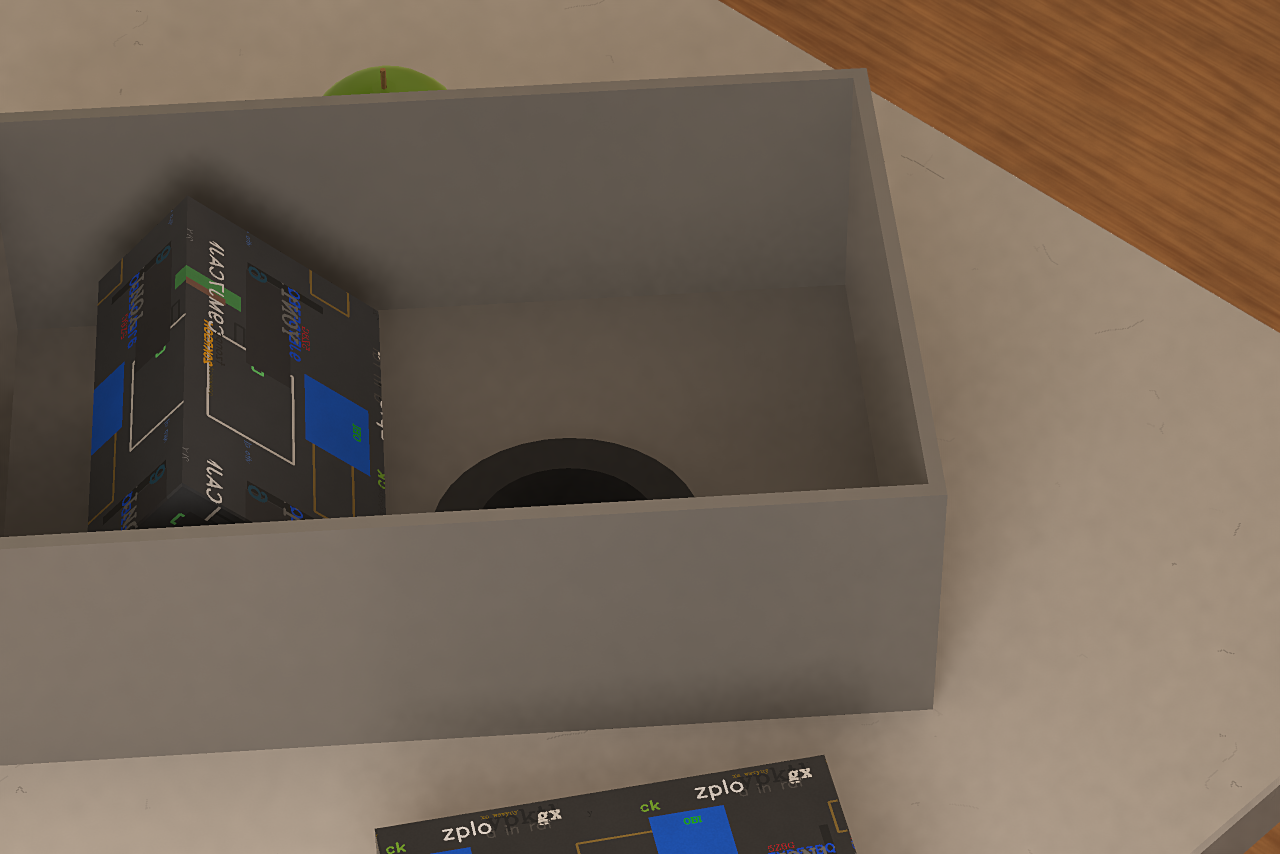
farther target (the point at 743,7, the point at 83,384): the point at 743,7
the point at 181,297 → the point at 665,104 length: 0.8 ft
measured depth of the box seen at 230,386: 4.9 ft
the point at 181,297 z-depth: 5.0 ft
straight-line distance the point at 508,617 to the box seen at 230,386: 0.5 ft
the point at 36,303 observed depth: 5.5 ft
